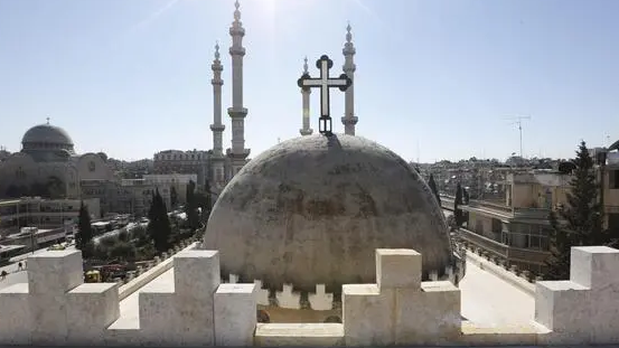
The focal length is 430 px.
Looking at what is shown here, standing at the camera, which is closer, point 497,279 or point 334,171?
point 334,171

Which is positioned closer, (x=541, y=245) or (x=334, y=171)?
(x=334, y=171)

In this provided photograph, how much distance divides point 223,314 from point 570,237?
24.2 metres

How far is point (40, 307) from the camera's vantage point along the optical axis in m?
4.58

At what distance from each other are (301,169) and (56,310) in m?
5.99

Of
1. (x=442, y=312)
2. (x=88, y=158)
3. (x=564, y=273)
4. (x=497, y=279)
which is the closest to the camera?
(x=442, y=312)

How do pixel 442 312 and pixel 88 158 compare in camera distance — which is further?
pixel 88 158

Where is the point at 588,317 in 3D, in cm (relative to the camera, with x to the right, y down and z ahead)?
(293, 151, 439)

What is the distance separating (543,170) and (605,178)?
6.33m

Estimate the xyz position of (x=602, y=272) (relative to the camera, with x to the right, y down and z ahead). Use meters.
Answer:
(3.08, 1.04, 4.39)

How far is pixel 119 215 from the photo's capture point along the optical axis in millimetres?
72938

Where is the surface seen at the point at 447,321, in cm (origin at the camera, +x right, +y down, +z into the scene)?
(145, 156, 445)

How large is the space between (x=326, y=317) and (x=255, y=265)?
1.83 m

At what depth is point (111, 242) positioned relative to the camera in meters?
48.8

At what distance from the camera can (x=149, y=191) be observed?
78.7m

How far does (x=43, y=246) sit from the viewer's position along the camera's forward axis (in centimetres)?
5374

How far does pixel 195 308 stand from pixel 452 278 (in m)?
7.19

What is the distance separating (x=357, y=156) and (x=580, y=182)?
20288 mm

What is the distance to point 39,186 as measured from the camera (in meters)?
74.5

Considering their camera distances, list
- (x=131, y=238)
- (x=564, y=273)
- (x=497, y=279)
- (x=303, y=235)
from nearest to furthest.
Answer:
1. (x=303, y=235)
2. (x=497, y=279)
3. (x=564, y=273)
4. (x=131, y=238)

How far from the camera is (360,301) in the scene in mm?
4458

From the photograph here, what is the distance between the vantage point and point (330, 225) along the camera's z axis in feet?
29.3

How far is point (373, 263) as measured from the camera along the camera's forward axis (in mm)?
8725
